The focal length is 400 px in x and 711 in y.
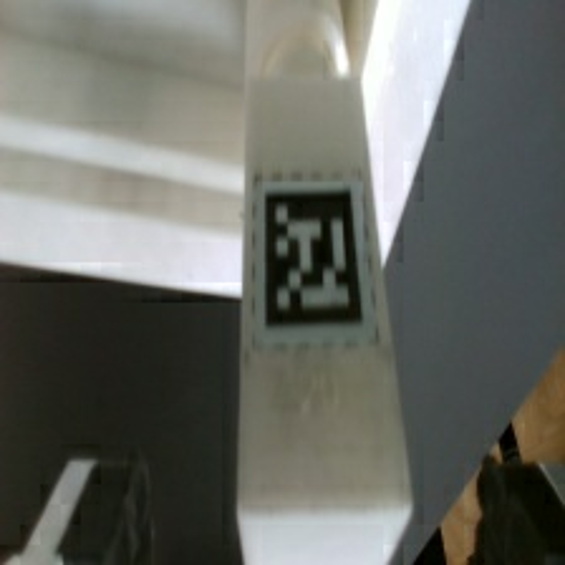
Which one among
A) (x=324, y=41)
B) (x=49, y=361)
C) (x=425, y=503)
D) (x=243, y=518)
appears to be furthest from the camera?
(x=425, y=503)

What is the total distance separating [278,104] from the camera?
0.342 feet

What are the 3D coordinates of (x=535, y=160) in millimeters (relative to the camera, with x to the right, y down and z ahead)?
(116, -31, 186)

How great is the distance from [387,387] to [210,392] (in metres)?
0.185

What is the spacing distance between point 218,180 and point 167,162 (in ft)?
0.058

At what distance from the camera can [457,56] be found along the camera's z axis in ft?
0.527

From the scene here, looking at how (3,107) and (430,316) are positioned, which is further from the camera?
(430,316)

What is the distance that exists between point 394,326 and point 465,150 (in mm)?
73

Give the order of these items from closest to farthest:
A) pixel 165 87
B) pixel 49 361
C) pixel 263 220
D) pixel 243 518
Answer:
pixel 243 518 < pixel 263 220 < pixel 165 87 < pixel 49 361

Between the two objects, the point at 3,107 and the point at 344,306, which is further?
the point at 3,107

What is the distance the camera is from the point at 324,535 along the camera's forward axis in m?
0.074

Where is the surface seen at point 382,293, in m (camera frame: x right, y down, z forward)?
(0.021, 0.002, 0.086)

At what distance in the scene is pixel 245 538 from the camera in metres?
0.074

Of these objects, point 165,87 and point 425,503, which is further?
point 425,503

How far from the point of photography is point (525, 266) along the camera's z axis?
0.217 metres

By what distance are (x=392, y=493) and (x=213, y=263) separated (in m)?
0.103

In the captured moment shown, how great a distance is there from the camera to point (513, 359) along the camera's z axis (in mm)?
254

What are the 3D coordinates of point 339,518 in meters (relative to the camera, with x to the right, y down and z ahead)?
(0.009, 0.024, 0.072)

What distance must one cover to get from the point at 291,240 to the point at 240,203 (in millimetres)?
67

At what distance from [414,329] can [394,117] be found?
0.116m

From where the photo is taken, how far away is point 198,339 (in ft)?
0.737

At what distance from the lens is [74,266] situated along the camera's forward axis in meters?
0.156

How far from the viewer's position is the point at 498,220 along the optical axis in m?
0.201
